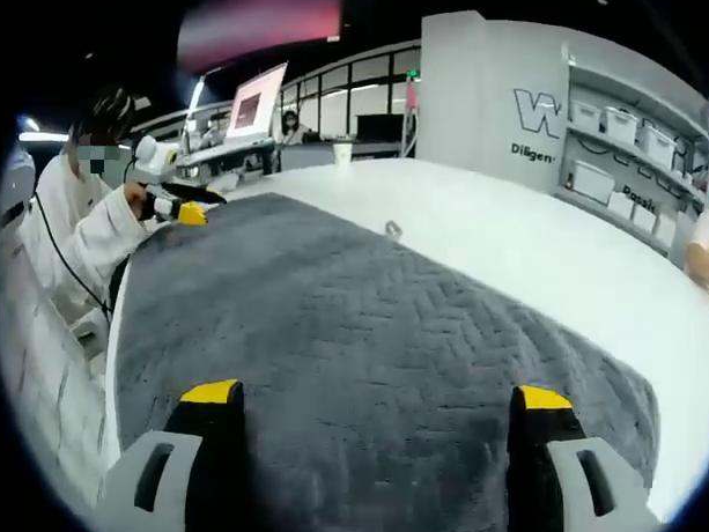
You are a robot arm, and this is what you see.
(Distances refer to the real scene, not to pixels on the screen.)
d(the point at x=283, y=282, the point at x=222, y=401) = 13 cm.
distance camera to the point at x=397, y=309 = 17 cm.
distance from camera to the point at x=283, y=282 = 20 cm.
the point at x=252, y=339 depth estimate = 15 cm.
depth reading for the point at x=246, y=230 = 31 cm.
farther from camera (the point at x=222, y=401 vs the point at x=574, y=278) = The point at x=574, y=278.
